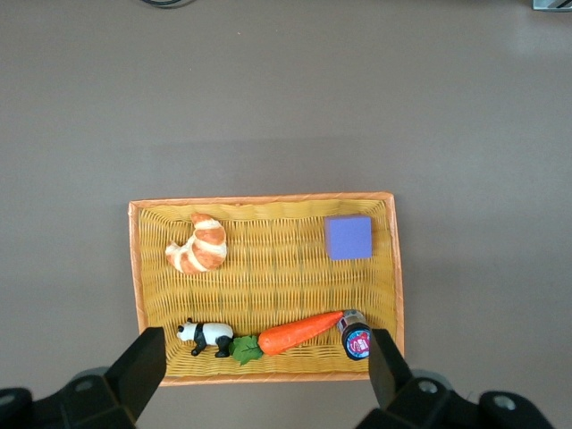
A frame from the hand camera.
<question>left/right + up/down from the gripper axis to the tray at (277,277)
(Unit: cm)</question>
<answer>left 1 centimetre, down 7 centimetres</answer>
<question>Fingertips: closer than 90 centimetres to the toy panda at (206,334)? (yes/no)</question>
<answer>yes</answer>
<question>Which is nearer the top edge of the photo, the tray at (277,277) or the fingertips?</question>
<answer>the tray at (277,277)</answer>
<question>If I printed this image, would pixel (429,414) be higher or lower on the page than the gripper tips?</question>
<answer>lower</answer>
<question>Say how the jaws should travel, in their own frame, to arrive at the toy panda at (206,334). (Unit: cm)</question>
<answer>left 12 centimetres, down 16 centimetres, forward 37 centimetres</answer>
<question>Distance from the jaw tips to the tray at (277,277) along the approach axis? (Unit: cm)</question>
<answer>about 41 centimetres</answer>
